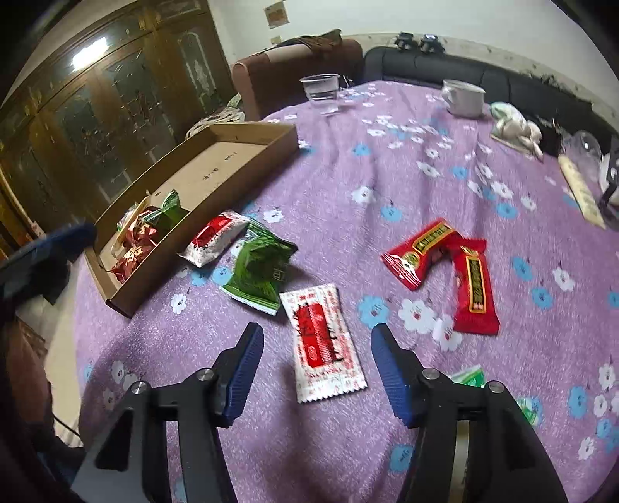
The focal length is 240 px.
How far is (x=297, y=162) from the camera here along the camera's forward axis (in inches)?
11.01

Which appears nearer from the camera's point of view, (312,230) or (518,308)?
(518,308)

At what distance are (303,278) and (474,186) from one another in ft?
0.617

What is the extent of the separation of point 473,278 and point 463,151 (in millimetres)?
212

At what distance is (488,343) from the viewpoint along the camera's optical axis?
117 mm

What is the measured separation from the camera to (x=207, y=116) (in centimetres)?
239.0

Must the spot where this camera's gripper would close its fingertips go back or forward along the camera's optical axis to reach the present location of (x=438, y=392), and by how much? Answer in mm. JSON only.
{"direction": "back", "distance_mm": 65}

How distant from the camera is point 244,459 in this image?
10.1 centimetres

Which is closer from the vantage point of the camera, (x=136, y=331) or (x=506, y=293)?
(x=506, y=293)

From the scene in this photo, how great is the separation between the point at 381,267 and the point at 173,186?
1.054 ft

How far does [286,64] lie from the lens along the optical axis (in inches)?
39.37

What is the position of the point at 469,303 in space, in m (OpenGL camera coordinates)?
(0.093, -0.023, -0.122)

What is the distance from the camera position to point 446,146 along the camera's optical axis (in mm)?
252

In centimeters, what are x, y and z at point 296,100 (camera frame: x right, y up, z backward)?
(-11.8, 103.0, -121.6)

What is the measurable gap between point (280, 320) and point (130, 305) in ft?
0.479

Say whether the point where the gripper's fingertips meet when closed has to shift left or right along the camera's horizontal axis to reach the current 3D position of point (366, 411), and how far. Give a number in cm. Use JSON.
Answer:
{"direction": "right", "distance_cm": 2.7}

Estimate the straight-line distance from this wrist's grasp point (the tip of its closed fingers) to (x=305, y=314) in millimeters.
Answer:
25

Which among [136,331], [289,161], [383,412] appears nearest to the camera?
[383,412]

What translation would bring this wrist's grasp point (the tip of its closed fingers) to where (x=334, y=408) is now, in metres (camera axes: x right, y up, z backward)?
(0.009, -0.043, 0.013)

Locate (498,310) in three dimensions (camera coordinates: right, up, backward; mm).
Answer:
(127, -31, -128)

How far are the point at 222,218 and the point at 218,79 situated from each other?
3.448 m

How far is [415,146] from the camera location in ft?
0.840

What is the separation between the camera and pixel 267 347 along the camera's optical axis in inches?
5.75

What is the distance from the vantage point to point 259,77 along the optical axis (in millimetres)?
982

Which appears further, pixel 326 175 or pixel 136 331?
pixel 326 175

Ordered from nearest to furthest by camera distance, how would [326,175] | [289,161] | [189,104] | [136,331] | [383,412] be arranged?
1. [383,412]
2. [136,331]
3. [326,175]
4. [289,161]
5. [189,104]

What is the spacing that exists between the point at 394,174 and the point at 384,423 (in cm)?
22.4
